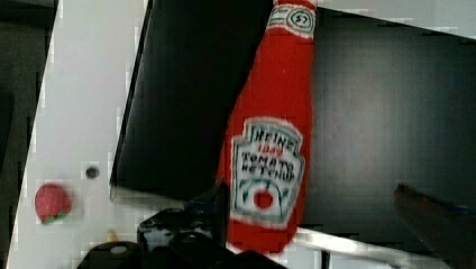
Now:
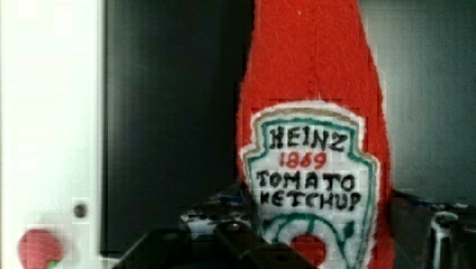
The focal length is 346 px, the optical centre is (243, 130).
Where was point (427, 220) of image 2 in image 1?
on the gripper
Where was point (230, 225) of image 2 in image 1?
on the gripper
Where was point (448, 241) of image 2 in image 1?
on the gripper
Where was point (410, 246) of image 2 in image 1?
on the gripper
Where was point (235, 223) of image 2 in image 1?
on the gripper
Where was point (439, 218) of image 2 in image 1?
on the gripper
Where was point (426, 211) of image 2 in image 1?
on the gripper
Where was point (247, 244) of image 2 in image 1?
on the gripper
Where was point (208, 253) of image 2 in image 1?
on the gripper
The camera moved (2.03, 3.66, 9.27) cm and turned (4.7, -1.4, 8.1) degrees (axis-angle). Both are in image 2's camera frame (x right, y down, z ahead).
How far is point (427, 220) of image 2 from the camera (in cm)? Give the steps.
Same point in image 1: it moves with the camera, so can't triangulate
Depth by eye ≈ 12.2 cm
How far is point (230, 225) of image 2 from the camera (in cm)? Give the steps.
Same point in image 1: it moves with the camera, so can't triangulate
Depth by eye ≈ 11.0 cm
